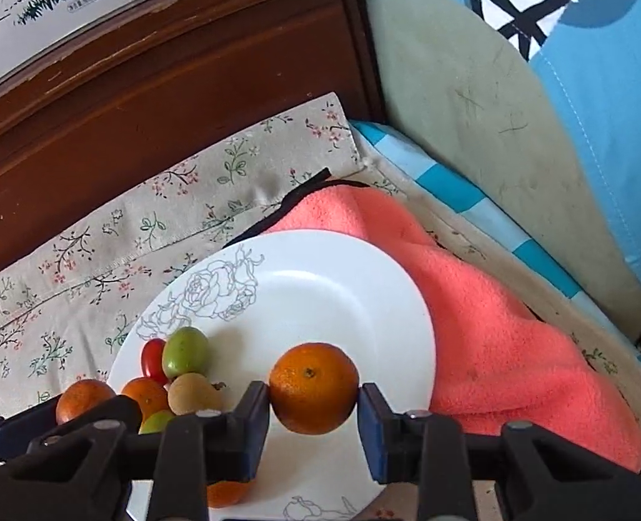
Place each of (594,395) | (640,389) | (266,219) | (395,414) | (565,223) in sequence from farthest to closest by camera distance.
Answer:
(266,219)
(565,223)
(640,389)
(594,395)
(395,414)

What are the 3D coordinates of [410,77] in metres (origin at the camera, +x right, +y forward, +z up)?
(0.077, 0.373, 0.157)

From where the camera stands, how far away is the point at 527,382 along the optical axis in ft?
0.616

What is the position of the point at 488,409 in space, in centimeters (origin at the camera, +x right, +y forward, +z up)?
(7.7, 19.4, -6.7)

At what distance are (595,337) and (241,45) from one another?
33.9 cm

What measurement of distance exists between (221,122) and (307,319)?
21.7cm

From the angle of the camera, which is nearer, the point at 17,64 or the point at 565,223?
the point at 565,223

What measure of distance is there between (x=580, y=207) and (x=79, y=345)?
35.5 centimetres

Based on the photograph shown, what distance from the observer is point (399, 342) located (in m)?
0.227

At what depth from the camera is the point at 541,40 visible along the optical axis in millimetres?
200

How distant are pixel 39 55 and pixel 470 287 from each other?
391 millimetres

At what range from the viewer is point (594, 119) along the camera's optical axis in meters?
0.191

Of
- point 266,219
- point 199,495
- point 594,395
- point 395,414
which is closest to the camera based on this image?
point 199,495

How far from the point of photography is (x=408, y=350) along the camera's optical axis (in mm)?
221

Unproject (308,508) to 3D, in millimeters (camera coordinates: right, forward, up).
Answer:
(-5, 185, -109)

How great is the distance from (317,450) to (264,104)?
30.3 cm

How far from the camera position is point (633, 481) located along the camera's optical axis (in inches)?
2.27

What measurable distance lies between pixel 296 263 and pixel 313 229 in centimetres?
2.5

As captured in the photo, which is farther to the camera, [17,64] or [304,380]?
[17,64]

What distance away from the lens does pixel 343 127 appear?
0.405 meters

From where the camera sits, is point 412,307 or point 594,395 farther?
point 412,307

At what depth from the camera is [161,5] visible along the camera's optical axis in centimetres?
30.0

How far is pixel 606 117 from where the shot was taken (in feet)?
0.601
